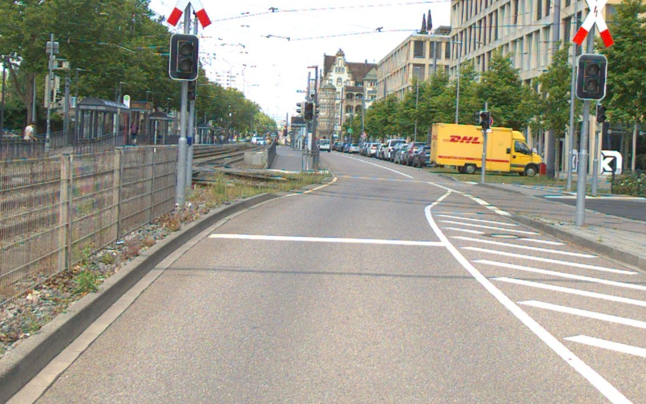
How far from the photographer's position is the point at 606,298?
30.6 feet

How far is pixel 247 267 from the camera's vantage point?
36.0 ft

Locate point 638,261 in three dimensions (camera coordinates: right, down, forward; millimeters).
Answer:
(4169, 755, 12538)

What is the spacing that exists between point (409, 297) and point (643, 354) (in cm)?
271

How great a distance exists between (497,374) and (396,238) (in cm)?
846

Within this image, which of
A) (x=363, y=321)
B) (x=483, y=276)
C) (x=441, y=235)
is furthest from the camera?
(x=441, y=235)

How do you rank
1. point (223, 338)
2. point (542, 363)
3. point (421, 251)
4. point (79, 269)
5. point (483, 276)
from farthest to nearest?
point (421, 251) > point (483, 276) > point (79, 269) > point (223, 338) > point (542, 363)

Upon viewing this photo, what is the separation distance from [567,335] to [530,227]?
33.4ft

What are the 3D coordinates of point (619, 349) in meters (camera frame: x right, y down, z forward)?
(2.18, 1.03, 7.03)

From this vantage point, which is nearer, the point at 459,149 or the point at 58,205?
the point at 58,205

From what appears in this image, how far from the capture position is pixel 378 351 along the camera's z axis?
689 centimetres

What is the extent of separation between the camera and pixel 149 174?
530 inches

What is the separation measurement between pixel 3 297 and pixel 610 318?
16.7 ft

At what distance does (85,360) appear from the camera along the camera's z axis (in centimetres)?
646

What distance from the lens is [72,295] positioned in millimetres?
8343

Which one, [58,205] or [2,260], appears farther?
[58,205]

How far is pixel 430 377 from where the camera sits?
6.20 metres

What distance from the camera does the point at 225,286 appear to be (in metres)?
9.54

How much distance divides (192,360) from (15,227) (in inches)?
69.4

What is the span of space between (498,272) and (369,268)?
1.50 meters

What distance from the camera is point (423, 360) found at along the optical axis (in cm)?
668

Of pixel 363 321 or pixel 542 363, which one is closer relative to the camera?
pixel 542 363

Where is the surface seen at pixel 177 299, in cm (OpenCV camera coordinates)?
(-134, 85, 885)
